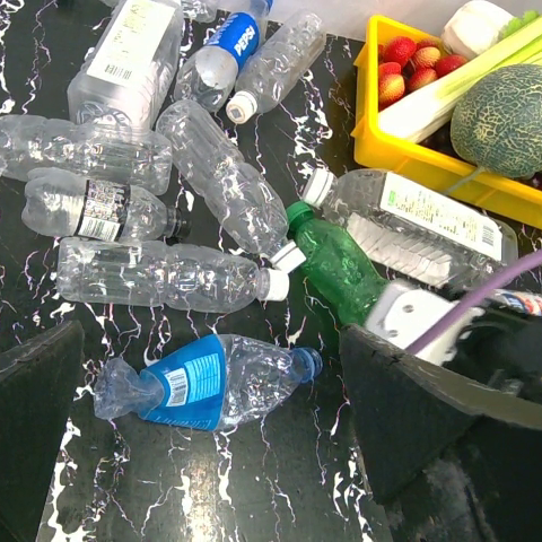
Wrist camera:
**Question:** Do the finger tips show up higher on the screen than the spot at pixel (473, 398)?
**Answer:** Yes

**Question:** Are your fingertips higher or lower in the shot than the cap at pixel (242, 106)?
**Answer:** Lower

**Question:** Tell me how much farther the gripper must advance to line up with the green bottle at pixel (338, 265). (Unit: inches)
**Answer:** Approx. 8.3 inches

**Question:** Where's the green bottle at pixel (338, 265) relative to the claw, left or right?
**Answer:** Right

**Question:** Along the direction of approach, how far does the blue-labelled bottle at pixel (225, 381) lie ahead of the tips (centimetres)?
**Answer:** Approx. 8.6 centimetres

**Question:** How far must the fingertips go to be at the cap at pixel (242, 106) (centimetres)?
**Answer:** Approx. 41.7 centimetres

